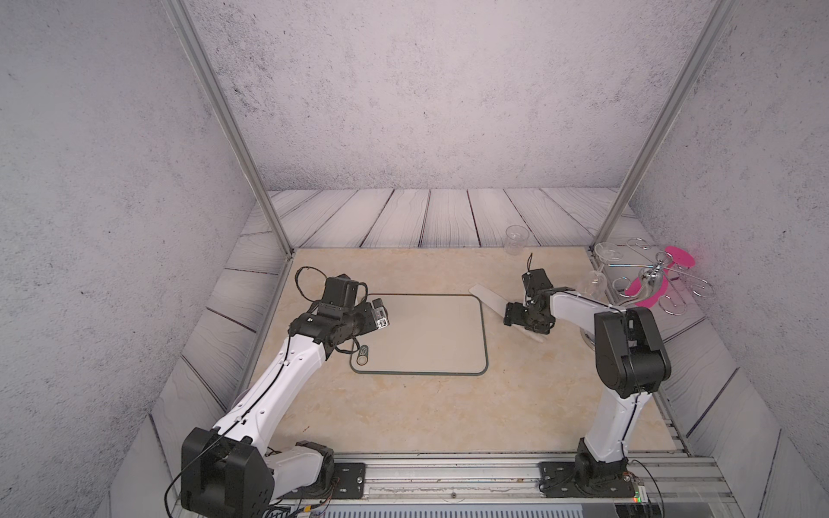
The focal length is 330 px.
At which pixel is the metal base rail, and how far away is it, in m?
(661, 477), 0.757 m
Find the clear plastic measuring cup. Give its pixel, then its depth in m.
(517, 235), 1.221 m
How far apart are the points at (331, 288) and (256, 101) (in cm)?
61.1
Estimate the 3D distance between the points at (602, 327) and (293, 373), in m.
0.50
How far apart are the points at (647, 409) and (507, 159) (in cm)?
80.0
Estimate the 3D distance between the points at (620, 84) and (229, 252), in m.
1.15
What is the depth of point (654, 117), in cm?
90.4
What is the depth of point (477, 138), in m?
0.96
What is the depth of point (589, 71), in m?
0.82
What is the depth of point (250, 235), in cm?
103.5
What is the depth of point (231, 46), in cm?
77.8
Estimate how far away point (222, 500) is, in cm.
40.7
